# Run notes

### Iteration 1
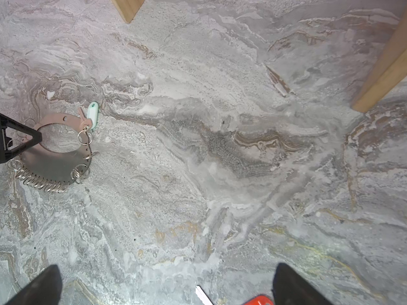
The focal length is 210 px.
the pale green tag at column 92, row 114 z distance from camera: 13.7 in

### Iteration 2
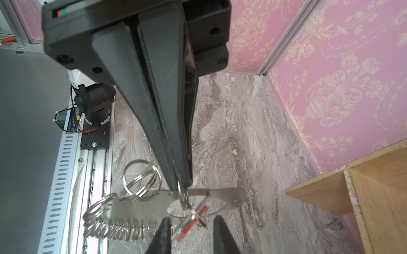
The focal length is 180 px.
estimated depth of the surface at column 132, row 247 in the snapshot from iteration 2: 15.3 in
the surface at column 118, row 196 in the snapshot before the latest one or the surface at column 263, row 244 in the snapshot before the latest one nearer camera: the surface at column 263, row 244 in the snapshot before the latest one
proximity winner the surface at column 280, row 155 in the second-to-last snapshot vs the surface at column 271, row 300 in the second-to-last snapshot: the surface at column 271, row 300 in the second-to-last snapshot
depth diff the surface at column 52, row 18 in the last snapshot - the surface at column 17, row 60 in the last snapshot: -17.5 in
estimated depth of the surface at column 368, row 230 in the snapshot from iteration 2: 14.0 in
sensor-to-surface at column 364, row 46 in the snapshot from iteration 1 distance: 11.9 in
